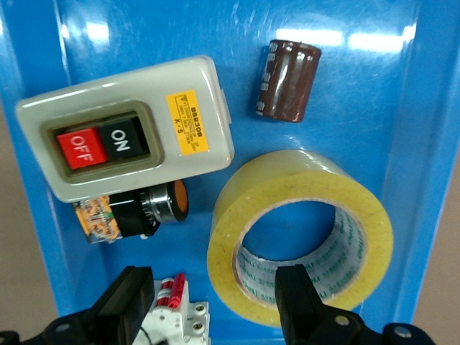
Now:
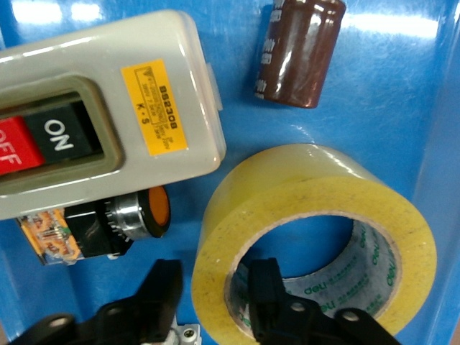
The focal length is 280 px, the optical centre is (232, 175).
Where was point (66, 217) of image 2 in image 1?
[110, 204]
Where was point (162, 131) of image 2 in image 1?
[191, 138]
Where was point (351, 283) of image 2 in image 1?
[333, 261]
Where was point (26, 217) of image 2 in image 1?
[79, 204]
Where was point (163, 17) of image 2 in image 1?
[195, 62]
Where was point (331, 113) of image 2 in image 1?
[315, 126]
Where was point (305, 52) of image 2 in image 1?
[292, 82]
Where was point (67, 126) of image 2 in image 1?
[127, 134]
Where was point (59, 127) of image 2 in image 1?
[121, 135]
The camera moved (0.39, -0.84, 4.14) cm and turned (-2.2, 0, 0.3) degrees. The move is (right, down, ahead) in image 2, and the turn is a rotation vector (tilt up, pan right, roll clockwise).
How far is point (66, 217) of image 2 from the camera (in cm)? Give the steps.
Match in image 1: (110, 204)
Lens distortion: small
With the camera's turn undone = (110, 204) rotated by (2.2, 0, -0.3) degrees = (111, 194)
Disparity in x = 111 - 66 = 45 px
Pixels from centre = 111 - 232 = -121 px
Depth = (focal length * move right - pixels from centre * move ahead) / disparity = (280 * 0.39 - (-121) * 4.14) / 45 = (109.2 - (-500.94)) / 45 = 610.14 / 45 = 13.6 cm
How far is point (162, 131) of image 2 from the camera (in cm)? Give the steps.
Match in image 1: (191, 138)
Lens distortion: small
With the camera's turn undone = (191, 138) rotated by (2.2, 0, -0.3) degrees = (191, 127)
Disparity in x = 191 - 162 = 29 px
Pixels from centre = 191 - 232 = -41 px
Depth = (focal length * move right - pixels from centre * move ahead) / disparity = (280 * 0.39 - (-41) * 4.14) / 29 = (109.2 - (-169.74)) / 29 = 278.94 / 29 = 9.6 cm
